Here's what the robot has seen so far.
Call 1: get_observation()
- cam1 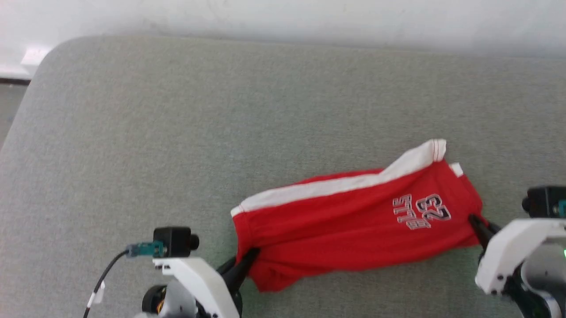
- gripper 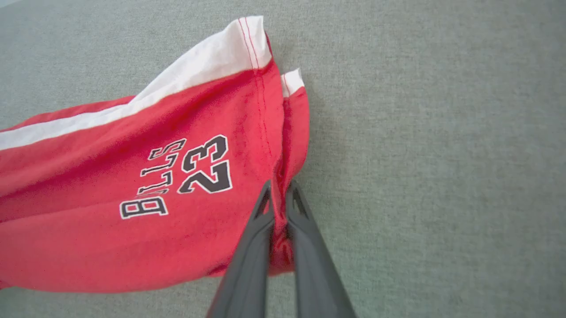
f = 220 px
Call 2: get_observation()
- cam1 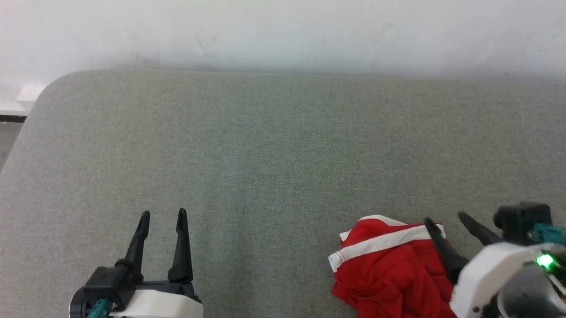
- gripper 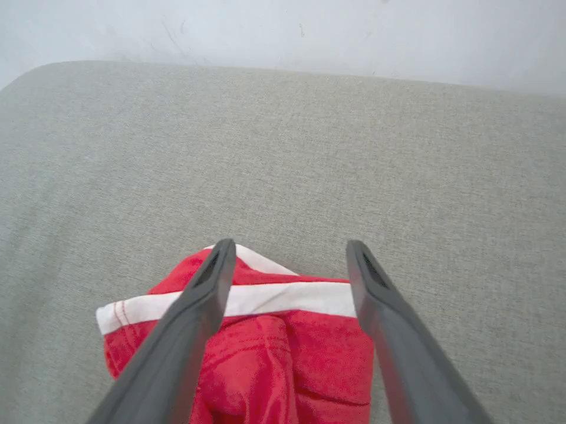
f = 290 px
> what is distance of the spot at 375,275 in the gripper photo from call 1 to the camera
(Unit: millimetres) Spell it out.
one hundred twenty-four millimetres
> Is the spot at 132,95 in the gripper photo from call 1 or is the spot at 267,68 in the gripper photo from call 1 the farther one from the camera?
the spot at 132,95 in the gripper photo from call 1
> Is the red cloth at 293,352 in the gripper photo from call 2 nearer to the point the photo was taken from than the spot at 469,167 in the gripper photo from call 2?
yes
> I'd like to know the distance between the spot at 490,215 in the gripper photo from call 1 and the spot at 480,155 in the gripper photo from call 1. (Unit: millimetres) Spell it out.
thirty-five millimetres
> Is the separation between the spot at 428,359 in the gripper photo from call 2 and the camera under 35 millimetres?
no
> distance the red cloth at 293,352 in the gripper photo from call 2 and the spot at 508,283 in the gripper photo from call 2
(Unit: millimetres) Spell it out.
one hundred sixty-five millimetres
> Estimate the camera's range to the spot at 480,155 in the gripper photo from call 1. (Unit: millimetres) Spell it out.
one hundred twenty-eight millimetres
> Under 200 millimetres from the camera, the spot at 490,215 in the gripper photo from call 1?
yes
